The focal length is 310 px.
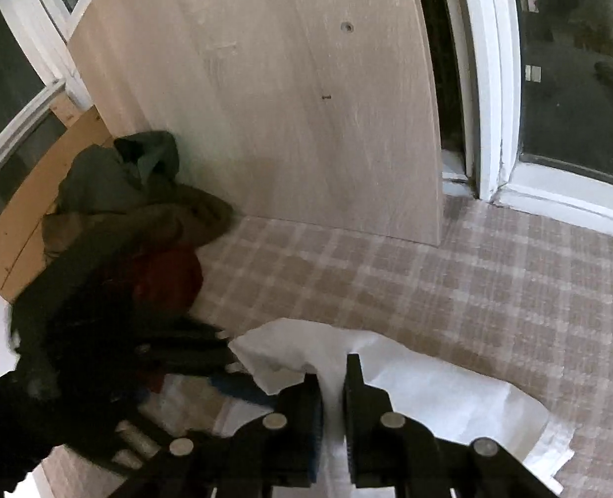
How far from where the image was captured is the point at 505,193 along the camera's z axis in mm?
331

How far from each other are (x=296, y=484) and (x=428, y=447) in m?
0.034

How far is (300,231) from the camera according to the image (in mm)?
442

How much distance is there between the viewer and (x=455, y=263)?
318mm

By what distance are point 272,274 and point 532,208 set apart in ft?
1.188

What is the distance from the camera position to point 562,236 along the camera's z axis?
0.904 feet

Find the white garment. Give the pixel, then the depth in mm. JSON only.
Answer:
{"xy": [456, 398], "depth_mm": 197}

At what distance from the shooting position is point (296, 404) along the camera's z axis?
0.086 m

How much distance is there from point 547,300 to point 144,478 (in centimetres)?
35.5

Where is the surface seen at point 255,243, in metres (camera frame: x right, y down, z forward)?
(-0.078, -0.009, 0.463)

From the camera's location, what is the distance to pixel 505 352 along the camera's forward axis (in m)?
0.237

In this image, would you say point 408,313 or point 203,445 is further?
point 408,313

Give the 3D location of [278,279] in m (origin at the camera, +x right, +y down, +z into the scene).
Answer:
(-0.038, 0.041, 0.404)

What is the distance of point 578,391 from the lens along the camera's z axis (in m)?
0.177

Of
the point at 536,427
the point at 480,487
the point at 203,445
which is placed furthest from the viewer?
the point at 536,427

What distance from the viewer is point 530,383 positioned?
0.679 feet

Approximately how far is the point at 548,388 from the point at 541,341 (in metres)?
0.050

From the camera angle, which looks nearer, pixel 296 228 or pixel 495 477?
pixel 495 477
